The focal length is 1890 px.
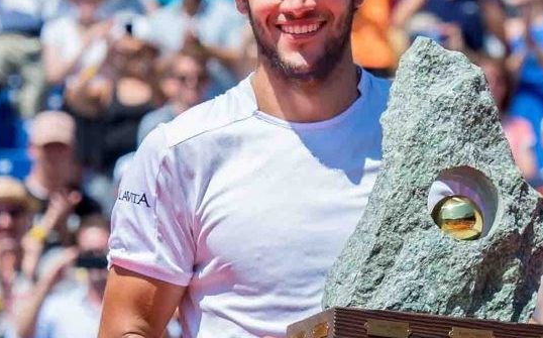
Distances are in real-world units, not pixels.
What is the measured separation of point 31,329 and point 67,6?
3902mm

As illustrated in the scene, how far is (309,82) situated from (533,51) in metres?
7.93

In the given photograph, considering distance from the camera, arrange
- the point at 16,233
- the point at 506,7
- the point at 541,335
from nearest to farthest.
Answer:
1. the point at 541,335
2. the point at 16,233
3. the point at 506,7

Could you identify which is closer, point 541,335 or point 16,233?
point 541,335

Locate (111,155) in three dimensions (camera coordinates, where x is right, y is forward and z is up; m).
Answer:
(-0.97, 11.51, 0.08)

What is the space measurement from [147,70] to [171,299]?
747 centimetres

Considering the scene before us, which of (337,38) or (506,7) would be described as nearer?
(337,38)

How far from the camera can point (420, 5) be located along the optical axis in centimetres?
1213

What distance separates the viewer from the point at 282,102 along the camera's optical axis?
4.43m

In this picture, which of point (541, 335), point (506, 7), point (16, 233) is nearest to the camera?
point (541, 335)

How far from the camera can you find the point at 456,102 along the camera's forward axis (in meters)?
4.16

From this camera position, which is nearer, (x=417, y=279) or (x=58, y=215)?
(x=417, y=279)

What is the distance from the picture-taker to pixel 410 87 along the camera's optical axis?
421 cm

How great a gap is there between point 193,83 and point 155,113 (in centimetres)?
38

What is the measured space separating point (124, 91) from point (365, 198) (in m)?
7.67

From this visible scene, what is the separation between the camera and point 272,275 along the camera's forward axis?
14.1 feet

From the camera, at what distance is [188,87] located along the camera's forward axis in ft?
36.8

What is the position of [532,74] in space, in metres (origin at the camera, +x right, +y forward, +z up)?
(1.69, 12.16, 0.61)

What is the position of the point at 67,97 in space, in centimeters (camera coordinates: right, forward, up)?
(-130, 1208, 46)

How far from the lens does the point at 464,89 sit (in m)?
4.18

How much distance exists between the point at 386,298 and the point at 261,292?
1.45 feet

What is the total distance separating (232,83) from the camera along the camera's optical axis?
1177 cm

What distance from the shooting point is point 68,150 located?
37.0 ft
